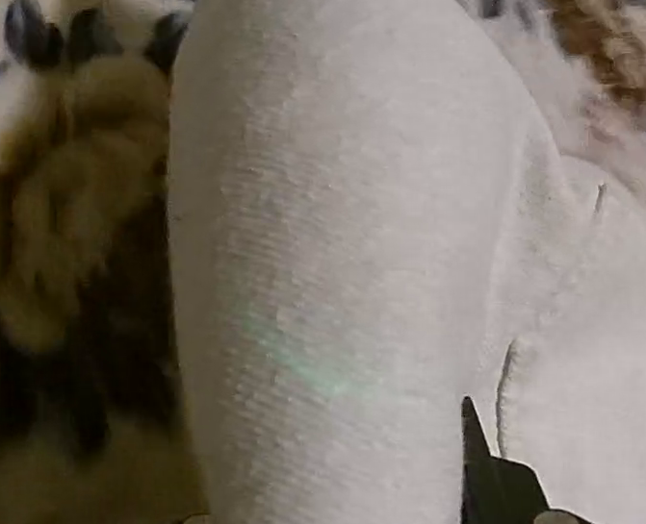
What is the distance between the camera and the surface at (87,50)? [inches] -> 6.8
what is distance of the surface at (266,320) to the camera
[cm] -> 7.9
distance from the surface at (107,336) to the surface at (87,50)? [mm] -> 91
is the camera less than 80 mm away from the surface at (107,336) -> No.
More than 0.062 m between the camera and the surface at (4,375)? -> Yes.
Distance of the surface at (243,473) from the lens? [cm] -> 7.5
